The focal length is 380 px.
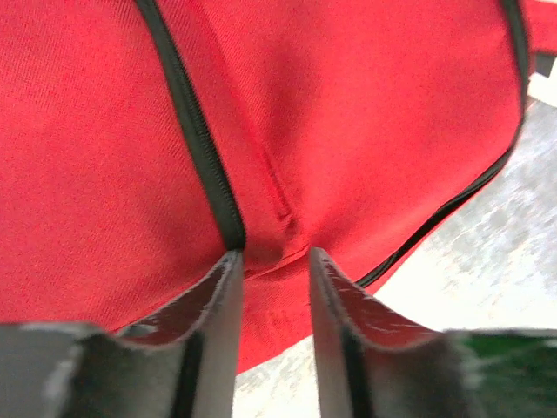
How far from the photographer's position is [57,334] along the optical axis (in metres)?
0.033

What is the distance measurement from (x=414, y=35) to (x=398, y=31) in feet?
0.035

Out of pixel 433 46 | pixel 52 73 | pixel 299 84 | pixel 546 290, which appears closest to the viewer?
pixel 52 73

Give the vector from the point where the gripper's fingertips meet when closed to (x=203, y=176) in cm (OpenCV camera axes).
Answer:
(-3.2, -3.3, 1.4)

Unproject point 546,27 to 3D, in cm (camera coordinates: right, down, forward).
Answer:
(22.0, -14.9, 30.5)

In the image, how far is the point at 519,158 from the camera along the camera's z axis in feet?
0.996

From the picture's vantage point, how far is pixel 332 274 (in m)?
0.114

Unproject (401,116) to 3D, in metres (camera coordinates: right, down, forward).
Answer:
(0.065, -0.049, 0.197)

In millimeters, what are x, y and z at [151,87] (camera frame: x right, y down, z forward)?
(-53, -51, 157)

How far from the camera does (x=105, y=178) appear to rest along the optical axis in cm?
15.8

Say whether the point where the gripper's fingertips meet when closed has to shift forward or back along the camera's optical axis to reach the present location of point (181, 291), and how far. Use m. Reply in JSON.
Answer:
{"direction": "forward", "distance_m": 0.020}

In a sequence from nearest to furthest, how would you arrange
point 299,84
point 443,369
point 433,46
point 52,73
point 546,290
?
1. point 443,369
2. point 52,73
3. point 299,84
4. point 433,46
5. point 546,290

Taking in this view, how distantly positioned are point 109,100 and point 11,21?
0.150 feet

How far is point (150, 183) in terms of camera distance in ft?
0.529

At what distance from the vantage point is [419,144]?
0.661 ft

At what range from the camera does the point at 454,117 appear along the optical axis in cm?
20.8

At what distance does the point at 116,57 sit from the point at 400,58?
137 mm

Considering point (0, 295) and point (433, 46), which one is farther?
point (433, 46)

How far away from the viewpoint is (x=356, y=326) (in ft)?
0.248

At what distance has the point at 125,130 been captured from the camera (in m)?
0.157

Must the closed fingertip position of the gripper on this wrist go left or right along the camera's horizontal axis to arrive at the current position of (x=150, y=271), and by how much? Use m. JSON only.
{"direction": "left", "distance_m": 0.055}

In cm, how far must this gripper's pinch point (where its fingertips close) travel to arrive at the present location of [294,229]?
3.4

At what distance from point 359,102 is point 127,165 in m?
0.113

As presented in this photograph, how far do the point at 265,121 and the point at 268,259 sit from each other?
0.212 feet

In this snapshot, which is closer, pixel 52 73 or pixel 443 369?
pixel 443 369

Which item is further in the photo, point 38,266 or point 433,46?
point 433,46

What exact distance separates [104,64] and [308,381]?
24.2 centimetres
